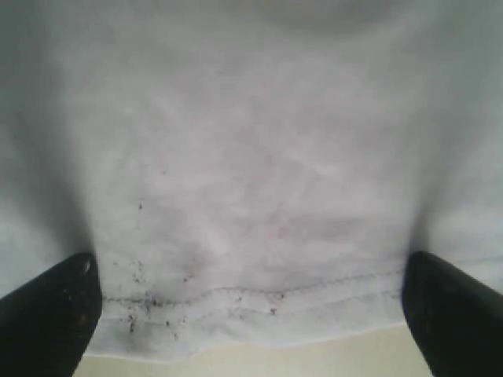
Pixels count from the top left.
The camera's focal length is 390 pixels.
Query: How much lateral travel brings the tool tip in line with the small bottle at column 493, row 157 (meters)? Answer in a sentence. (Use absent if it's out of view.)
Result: absent
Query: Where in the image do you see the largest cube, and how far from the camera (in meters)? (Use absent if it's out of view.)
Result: absent
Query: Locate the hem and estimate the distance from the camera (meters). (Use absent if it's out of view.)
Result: column 251, row 310, 0.127 m
